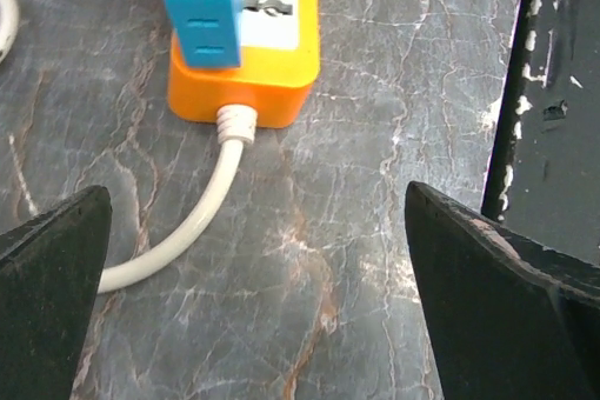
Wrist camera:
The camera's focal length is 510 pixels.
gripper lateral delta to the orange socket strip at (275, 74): right by 6mm
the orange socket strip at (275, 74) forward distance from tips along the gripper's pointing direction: 37mm
